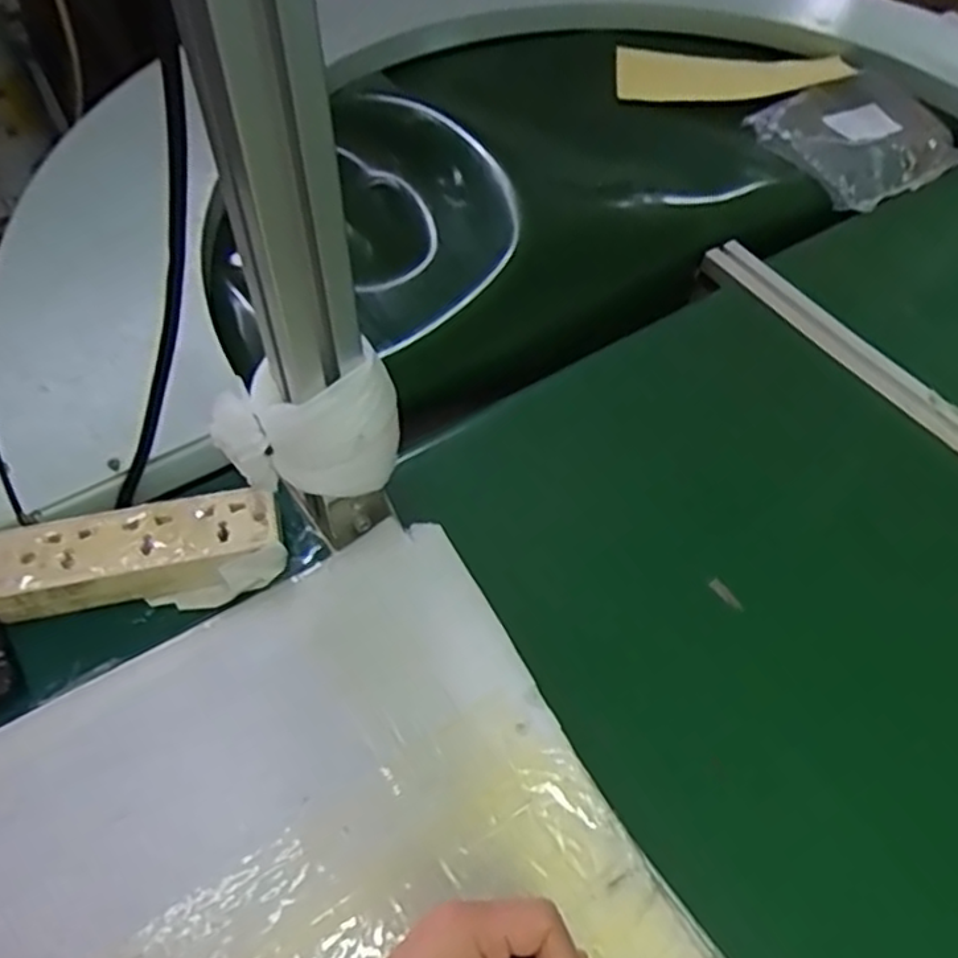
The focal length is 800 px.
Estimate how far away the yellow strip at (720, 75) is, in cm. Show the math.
Edge pixels: (616, 64), (854, 75)
Actual span ≈ 28.4 cm
Span in the image = √((854 - 616)² + (75 - 64)²) = 238 px
Distance = focal length × actual span / span in the image = 800 × 28.4 / 238 = 95.5 cm
